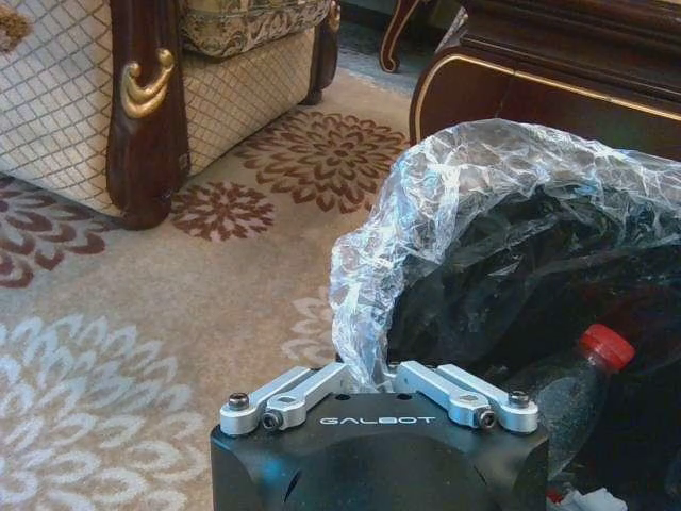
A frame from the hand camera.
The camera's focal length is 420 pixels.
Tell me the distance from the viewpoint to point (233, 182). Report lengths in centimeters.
100.0 cm.

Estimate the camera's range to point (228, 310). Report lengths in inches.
27.7 in.

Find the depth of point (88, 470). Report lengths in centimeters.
48.7 cm.

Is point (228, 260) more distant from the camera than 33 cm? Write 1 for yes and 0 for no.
1

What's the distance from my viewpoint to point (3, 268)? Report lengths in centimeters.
68.8 cm.

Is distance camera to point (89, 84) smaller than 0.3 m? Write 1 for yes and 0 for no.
0

